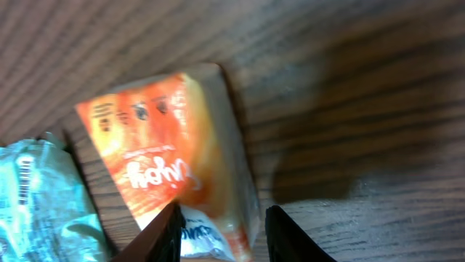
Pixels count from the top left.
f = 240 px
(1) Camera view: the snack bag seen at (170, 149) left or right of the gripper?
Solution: Left for the snack bag seen at (170, 149).
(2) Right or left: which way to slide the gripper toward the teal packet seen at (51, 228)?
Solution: Left, I think.
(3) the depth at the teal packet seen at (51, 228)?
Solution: About 5.2 in.
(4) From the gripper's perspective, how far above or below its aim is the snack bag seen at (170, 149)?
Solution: Should be 1.3 in up.
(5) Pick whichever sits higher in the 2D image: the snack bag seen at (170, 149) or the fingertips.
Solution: In the 2D image, the snack bag seen at (170, 149) appears higher than the fingertips.
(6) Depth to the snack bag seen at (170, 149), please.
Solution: It's roughly 3.1 in from the lens.
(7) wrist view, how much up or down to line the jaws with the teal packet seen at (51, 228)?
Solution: You need 1.3 in down.
